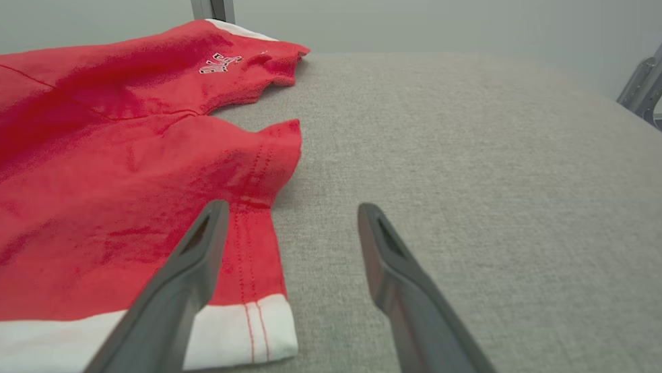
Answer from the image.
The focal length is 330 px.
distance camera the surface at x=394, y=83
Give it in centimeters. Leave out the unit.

30.9

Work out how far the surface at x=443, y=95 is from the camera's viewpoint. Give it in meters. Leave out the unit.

0.294

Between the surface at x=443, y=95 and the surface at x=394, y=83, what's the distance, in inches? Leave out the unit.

1.7

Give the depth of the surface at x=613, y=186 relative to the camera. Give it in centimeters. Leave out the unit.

21.3

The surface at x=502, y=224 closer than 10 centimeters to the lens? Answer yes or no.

No.

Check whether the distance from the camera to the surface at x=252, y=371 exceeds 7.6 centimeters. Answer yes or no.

Yes.

